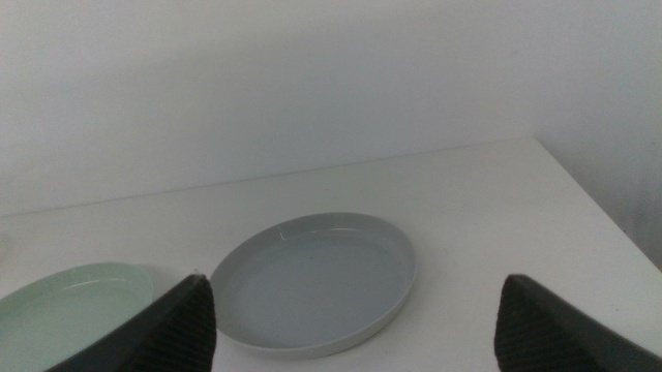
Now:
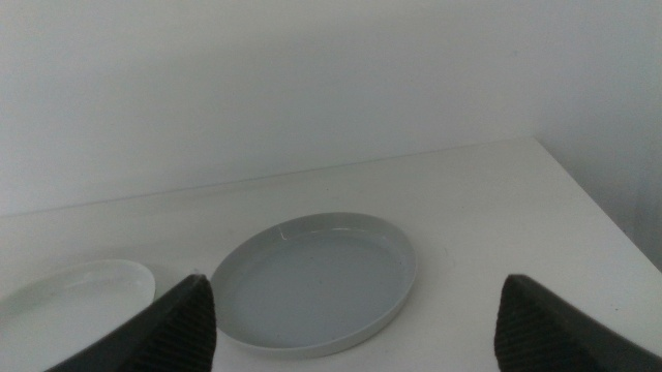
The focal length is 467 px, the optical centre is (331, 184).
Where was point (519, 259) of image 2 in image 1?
[520, 259]
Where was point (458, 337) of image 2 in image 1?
[459, 337]
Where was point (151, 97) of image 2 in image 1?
[149, 97]
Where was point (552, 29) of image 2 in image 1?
[552, 29]
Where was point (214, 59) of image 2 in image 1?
[213, 59]
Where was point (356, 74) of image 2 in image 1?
[355, 74]
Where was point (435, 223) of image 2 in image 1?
[435, 223]
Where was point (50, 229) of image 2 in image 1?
[47, 230]
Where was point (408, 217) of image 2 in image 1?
[407, 217]
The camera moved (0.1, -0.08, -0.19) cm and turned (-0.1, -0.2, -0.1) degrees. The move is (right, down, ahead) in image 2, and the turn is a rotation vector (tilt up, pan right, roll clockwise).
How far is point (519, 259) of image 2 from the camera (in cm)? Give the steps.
Same point in image 1: (520, 259)
Lens distortion: small
With the camera's turn undone = (520, 259) rotated by (0.1, 0.2, 0.1) degrees = (522, 259)
Disparity in x = 522 − 519 = 3 px, too small to triangulate
Depth ≈ 40.9 cm
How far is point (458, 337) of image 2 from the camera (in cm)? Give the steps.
Same point in image 1: (459, 337)
Lens distortion: small
With the camera's turn undone = (459, 337) rotated by (0.1, 0.2, 0.1) degrees = (460, 336)
Disparity in x = 460 − 458 = 2 px, too small to triangulate
Depth ≈ 34.2 cm
